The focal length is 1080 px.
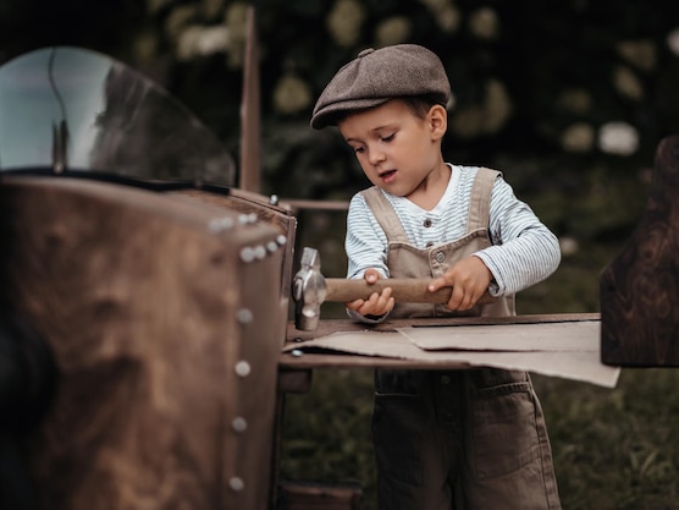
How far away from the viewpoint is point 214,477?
1577 millimetres

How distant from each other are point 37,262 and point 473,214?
1159 mm

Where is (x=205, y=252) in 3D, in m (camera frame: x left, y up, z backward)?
(0.19, 0.00, -1.51)

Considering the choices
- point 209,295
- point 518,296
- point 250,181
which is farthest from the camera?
point 518,296

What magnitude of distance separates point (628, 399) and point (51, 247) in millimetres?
3182

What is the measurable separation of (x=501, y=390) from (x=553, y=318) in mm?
221

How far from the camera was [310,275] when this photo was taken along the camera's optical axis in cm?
211

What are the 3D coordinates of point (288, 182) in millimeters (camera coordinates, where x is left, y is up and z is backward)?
(330, 469, -7055)

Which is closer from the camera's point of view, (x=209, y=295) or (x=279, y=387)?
(x=209, y=295)

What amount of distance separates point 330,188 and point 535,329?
4.92 meters

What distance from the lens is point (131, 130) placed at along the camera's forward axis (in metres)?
2.48

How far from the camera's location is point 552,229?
6.81 metres

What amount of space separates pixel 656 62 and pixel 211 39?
3222 mm

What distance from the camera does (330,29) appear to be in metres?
6.90

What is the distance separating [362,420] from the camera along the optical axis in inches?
166

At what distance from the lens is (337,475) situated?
3721mm

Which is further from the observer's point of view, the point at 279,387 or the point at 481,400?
the point at 481,400

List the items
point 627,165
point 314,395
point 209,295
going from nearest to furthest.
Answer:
point 209,295 → point 314,395 → point 627,165

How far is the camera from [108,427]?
1.61 meters

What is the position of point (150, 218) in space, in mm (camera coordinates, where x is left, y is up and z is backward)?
(265, 52, -1526)

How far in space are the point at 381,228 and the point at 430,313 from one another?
0.23m

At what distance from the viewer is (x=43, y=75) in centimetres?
230

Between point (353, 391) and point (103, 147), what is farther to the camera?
point (353, 391)
